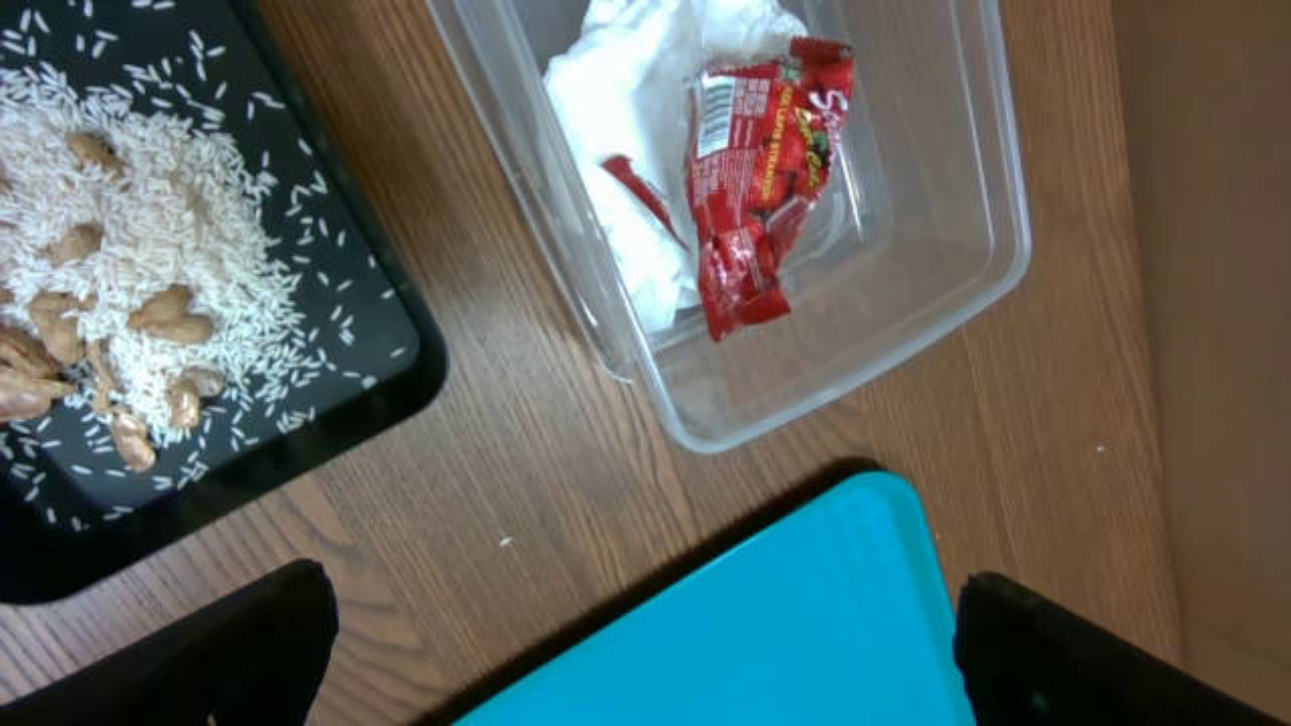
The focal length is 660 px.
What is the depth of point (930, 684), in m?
0.485
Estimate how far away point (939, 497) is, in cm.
44.9
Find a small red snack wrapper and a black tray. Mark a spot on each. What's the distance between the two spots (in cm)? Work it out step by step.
Small red snack wrapper: at (769, 107), depth ≈ 26.7 cm
Black tray: at (132, 515), depth ≈ 27.5 cm
Difference across the image ≈ 31.7 cm
Depth difference = 27.5 − 26.7 = 0.8 cm
Total distance = √(difference across the image² + depth difference²) = √(31.7² + 0.8²) = 31.7 cm
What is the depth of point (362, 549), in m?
0.315
